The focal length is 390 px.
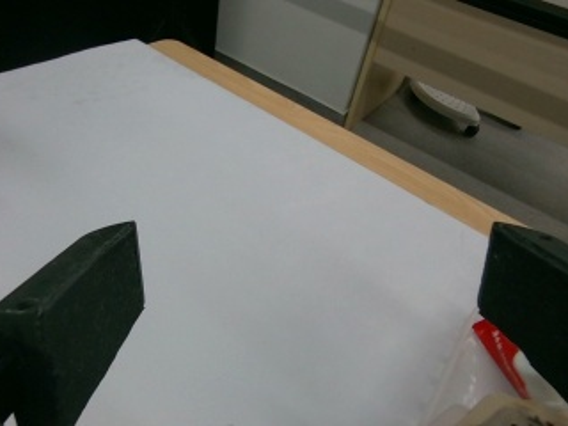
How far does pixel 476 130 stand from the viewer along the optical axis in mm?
1815

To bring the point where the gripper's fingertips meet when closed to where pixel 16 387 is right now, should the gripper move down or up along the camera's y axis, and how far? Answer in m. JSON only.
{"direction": "down", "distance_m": 0.020}

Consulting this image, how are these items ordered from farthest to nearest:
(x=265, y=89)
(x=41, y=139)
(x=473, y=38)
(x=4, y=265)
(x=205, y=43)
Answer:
1. (x=205, y=43)
2. (x=473, y=38)
3. (x=265, y=89)
4. (x=41, y=139)
5. (x=4, y=265)

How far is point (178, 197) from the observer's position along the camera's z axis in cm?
40.2

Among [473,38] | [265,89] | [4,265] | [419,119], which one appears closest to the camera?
[4,265]

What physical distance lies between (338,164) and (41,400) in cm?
45.1

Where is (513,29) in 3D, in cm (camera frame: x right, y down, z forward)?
(69.6, -55.7, 117.1)

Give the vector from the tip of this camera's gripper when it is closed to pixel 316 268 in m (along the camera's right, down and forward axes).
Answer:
(0.024, 0.045, 0.255)

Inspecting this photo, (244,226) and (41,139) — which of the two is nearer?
(244,226)

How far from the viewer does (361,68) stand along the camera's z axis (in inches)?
59.30

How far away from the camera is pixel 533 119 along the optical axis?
1263mm

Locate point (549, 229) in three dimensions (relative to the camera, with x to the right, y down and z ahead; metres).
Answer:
(0.983, 0.063, 1.434)

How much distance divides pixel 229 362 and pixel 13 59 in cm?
146.5

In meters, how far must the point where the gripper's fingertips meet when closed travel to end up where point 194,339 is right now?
0.220

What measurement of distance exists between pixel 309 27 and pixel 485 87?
2.275 ft

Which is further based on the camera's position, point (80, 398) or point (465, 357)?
point (465, 357)

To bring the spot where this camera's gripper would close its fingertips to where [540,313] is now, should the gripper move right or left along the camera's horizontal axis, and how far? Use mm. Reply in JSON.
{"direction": "right", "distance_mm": 45}

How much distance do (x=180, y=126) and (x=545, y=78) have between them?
1.203 meters

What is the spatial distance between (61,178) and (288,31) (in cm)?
141.3

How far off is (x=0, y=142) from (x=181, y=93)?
0.233 metres

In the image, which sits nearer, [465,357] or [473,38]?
[465,357]

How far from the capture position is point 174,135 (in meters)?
0.476

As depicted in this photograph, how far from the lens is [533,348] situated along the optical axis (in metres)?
0.080

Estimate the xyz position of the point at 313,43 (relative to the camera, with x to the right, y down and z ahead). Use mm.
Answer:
(118, -685, 1555)

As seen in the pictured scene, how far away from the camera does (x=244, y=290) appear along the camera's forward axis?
13.28 inches

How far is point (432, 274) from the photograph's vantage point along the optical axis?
1.272ft

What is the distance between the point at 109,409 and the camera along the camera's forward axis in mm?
254
